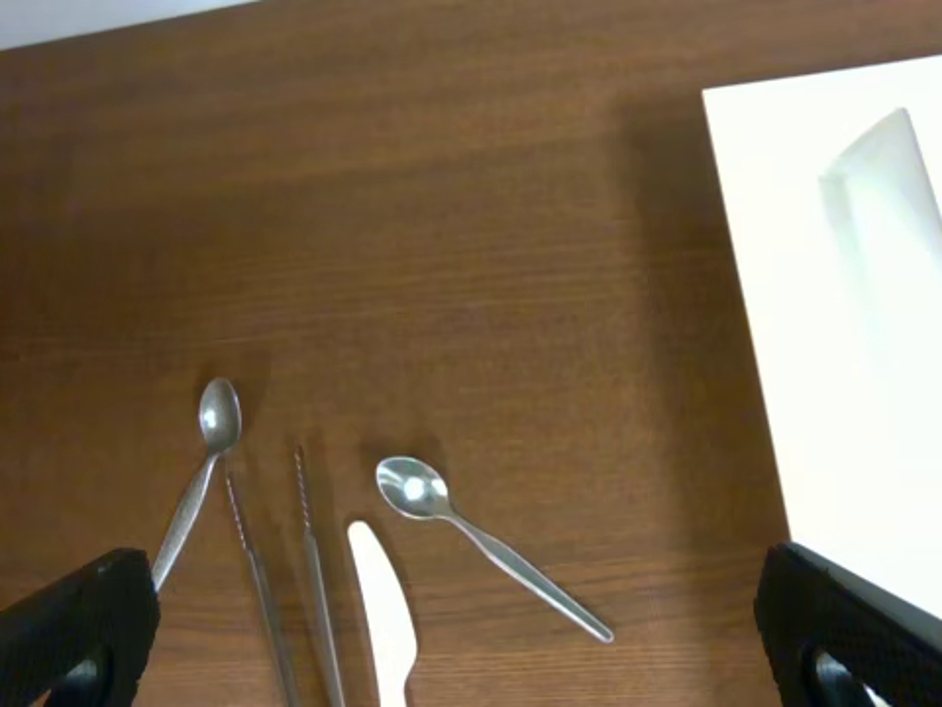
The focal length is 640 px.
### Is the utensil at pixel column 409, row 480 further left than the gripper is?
Yes

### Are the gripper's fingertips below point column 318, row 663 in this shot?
No

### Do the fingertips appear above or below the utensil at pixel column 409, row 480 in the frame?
Below

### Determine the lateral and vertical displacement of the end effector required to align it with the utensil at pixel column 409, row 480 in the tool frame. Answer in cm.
2.8 cm to the left, then 13.1 cm down

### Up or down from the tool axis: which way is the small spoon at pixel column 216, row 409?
Down

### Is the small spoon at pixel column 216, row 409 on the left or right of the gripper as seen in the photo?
Left

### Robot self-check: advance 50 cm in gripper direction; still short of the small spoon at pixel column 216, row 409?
No

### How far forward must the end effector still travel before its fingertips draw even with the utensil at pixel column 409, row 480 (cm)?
19.8 cm

